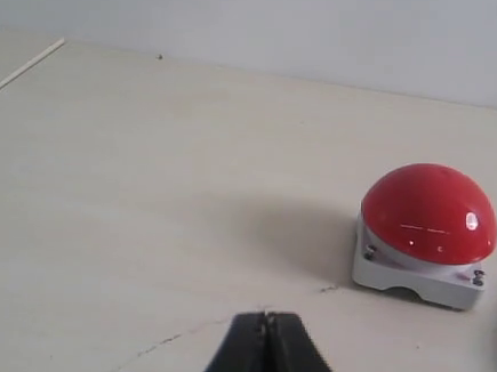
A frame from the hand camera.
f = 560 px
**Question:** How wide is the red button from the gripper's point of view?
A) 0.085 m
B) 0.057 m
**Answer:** A

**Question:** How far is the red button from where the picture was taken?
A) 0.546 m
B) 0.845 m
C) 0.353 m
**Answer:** C

